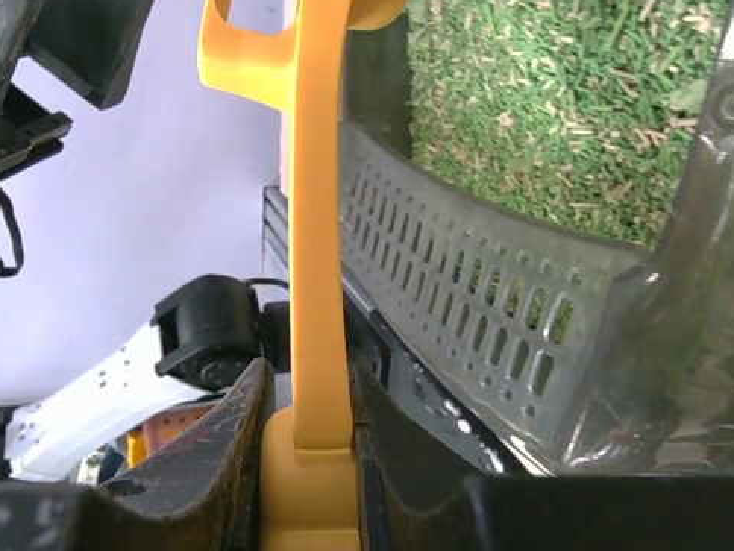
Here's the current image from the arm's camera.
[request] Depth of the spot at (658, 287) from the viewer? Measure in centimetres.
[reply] 10.8 centimetres.
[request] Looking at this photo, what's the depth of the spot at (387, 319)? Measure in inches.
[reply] 9.6 inches.
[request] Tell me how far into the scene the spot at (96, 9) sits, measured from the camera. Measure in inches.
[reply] 10.9 inches.
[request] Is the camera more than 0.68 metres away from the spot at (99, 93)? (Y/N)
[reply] N.
